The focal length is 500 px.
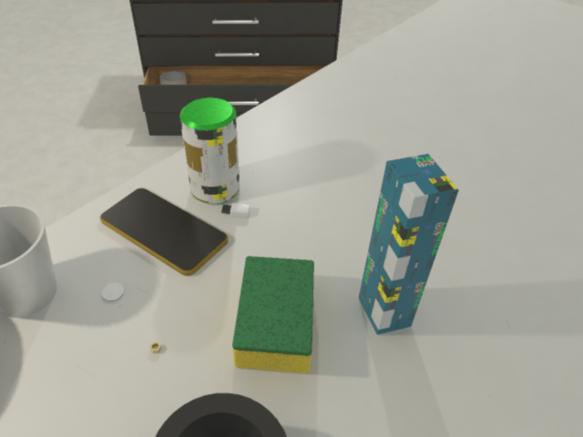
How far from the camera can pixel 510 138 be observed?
769 mm

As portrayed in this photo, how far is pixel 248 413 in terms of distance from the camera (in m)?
0.399

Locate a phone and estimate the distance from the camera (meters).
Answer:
(165, 230), 0.597 meters

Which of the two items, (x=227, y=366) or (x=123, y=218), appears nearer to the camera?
(x=227, y=366)

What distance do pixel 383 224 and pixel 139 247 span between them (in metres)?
0.297

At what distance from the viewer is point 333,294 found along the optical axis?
54.8 centimetres

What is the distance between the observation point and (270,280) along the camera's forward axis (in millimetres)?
510

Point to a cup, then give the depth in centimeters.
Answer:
(0, 246), 51.9 centimeters

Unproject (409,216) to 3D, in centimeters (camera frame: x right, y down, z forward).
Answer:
(9.2, -0.2, 39.8)

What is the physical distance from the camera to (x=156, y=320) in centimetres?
51.5

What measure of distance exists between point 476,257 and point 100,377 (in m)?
0.430

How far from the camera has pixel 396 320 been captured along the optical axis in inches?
19.88

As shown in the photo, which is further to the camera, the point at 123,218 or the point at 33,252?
the point at 123,218

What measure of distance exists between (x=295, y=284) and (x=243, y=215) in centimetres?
15.2

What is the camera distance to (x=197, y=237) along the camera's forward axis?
0.592 meters

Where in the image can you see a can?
(211, 149)

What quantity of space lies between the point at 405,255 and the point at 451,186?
0.237 ft

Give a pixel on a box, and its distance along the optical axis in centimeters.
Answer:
(404, 239), 41.7 centimeters

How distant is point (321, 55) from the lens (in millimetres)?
1882

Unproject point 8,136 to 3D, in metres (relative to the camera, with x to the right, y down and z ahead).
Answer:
(-1.148, -0.335, 1.961)
